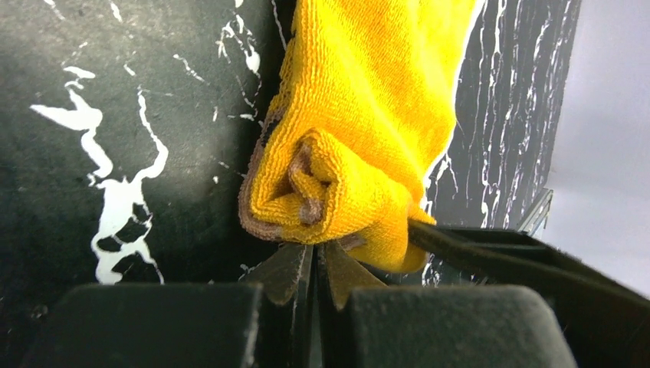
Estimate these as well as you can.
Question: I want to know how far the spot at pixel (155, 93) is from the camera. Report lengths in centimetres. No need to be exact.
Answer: Approximately 9 cm.

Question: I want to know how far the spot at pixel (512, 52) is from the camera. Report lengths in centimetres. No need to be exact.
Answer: Approximately 33 cm.

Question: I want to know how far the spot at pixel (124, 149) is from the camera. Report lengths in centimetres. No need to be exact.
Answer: Approximately 9 cm.

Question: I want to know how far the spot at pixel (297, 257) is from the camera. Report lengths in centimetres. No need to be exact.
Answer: Approximately 10 cm.

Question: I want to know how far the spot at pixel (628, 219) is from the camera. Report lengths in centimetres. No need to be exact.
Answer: Approximately 62 cm.

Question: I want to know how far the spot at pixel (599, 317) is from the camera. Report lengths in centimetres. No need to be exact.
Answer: Approximately 12 cm.

